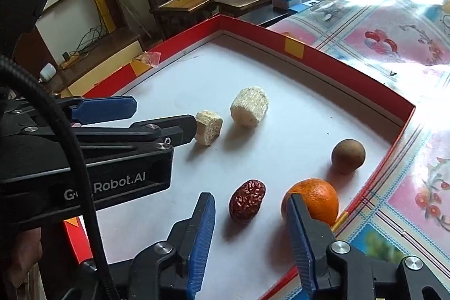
Operator: Sweeping your eyes across from the left edge, would the flowered cloth at 446,174 be seen after or before the midpoint?
Robot: After.
Operator: Panning which way, right or left, would carry the orange at 313,200 out of view before it ever reaches the centre?
Robot: Left.
Operator: In a 1x2 grid whose cells are indexed by decreasing x, which cell contains the flowered cloth at 446,174, column 1 or column 0?
Robot: Column 0.
